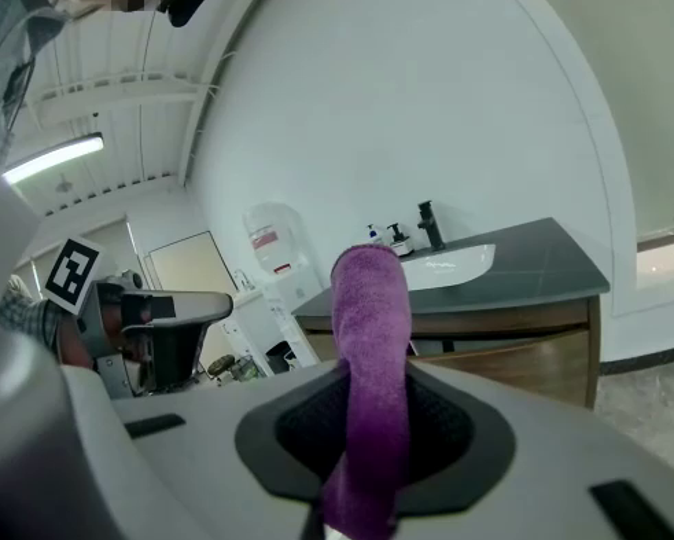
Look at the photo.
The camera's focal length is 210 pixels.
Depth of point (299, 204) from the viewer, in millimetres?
Point (299, 204) sits about 1238 millimetres away.
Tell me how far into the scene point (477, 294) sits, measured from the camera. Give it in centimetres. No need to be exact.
32 centimetres from the camera.
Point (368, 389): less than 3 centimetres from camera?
No
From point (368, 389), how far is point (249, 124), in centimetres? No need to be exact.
Roughly 179 centimetres.
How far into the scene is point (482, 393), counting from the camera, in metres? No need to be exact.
It's 0.06 metres away.
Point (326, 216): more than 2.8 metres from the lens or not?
No
